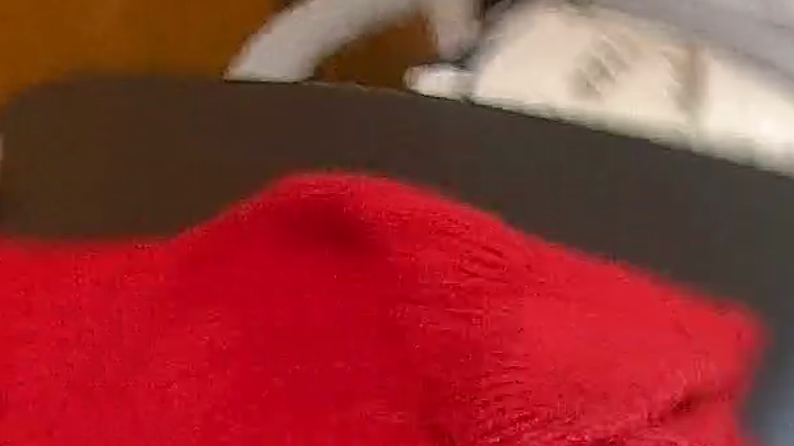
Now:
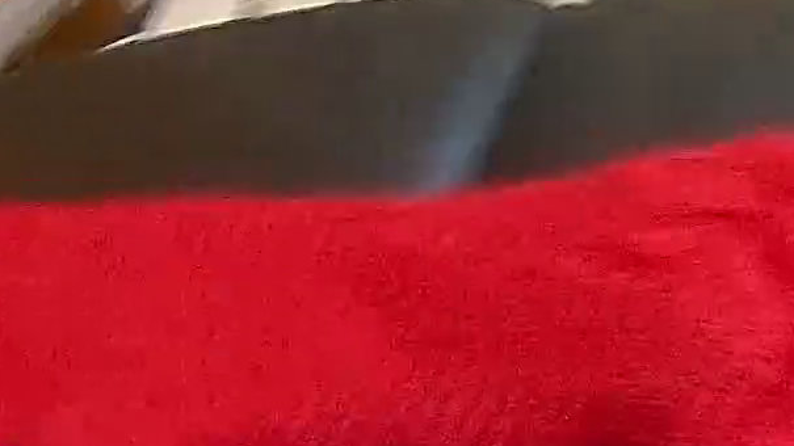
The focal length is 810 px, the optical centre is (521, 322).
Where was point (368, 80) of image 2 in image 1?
[748, 203]
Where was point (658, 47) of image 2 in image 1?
out of view
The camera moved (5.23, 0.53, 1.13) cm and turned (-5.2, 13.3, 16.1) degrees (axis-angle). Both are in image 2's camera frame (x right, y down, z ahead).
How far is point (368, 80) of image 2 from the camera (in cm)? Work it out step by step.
Same point in image 1: (748, 203)
Lens distortion: too large to triangulate
Depth ≈ 27.7 cm
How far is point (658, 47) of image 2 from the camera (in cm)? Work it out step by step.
Same point in image 1: out of view, so can't triangulate
Depth ≈ 25.2 cm
